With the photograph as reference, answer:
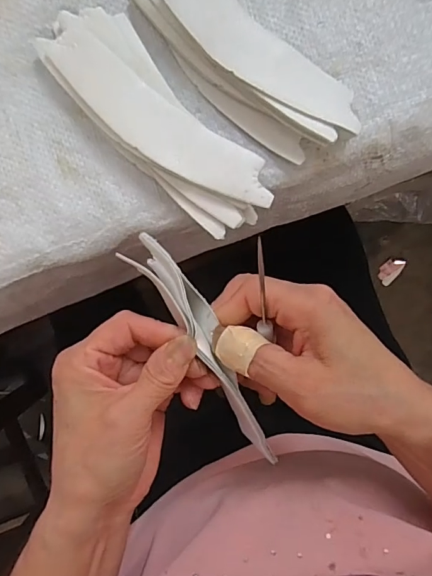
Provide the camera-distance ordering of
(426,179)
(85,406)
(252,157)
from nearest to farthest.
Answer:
1. (85,406)
2. (252,157)
3. (426,179)

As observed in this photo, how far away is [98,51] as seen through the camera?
260 millimetres

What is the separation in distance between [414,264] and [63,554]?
3.147 feet

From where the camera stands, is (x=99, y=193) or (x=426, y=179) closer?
(x=99, y=193)

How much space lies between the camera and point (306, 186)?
11.50 inches

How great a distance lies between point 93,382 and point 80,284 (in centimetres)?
11.5

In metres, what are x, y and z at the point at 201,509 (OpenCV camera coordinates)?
(-0.009, 0.140, 0.260)

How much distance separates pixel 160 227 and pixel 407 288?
0.854 m

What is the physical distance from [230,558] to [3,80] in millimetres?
321

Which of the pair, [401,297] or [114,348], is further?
[401,297]

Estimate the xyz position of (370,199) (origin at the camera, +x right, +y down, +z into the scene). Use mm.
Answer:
(297, -168, 836)

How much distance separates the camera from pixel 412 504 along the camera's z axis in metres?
0.273

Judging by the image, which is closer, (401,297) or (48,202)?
(48,202)

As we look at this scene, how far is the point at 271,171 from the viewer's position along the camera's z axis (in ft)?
0.910

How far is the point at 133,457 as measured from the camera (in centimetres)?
20.2

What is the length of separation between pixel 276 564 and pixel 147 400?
118 mm

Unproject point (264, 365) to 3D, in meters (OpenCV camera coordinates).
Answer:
(0.023, 0.037, 0.201)

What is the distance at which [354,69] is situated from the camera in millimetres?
279

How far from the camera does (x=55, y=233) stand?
0.275m

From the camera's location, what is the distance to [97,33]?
0.262 meters

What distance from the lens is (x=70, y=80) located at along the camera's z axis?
261mm

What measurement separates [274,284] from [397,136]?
147mm

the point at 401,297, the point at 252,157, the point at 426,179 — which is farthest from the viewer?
the point at 401,297
